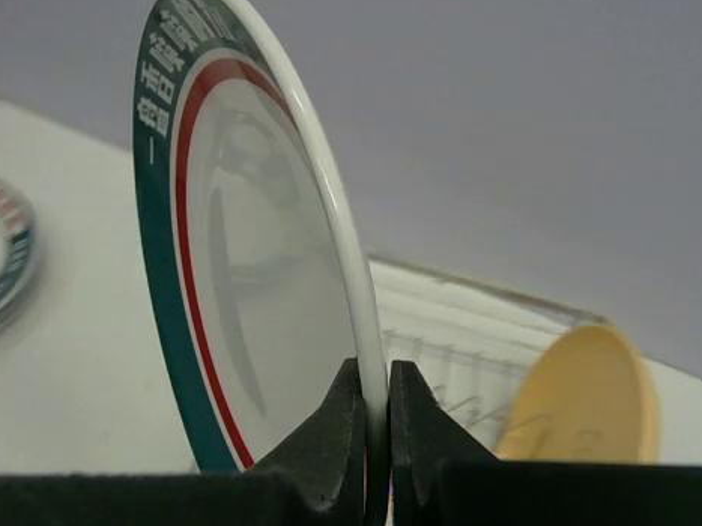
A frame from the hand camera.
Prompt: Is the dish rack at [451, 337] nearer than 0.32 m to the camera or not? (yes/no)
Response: No

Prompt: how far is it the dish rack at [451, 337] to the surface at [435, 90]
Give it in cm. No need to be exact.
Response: 25

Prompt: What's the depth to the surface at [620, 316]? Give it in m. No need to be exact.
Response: 0.59

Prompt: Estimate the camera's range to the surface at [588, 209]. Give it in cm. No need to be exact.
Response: 52

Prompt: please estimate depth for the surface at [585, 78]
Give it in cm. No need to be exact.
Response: 44

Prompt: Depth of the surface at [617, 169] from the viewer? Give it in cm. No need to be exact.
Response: 48

